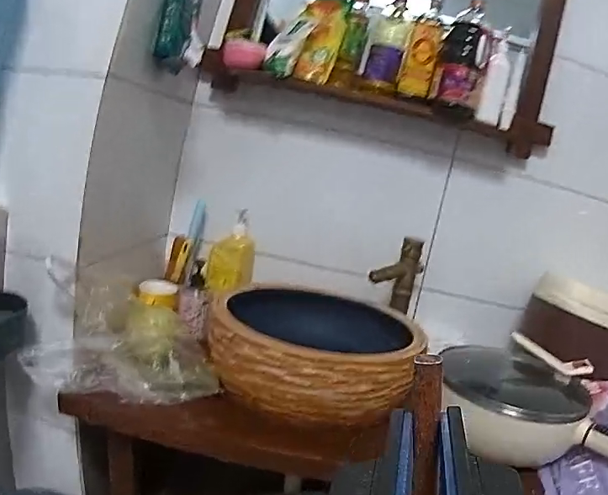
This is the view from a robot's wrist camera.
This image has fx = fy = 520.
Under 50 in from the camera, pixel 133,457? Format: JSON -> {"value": true}
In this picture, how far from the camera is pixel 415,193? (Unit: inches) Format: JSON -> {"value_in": 43.3}
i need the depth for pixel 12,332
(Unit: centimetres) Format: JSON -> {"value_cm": 70.6}
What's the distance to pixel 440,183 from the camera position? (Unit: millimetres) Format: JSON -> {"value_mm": 1091}
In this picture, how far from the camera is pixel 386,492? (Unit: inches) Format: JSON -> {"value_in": 3.4}
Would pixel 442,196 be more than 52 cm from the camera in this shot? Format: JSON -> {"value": true}
